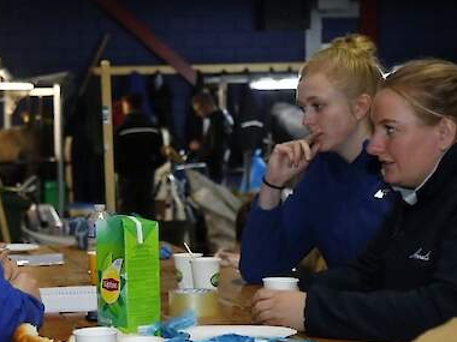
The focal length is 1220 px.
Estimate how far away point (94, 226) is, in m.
4.758
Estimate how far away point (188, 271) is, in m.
3.447
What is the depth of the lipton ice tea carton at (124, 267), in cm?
254.7
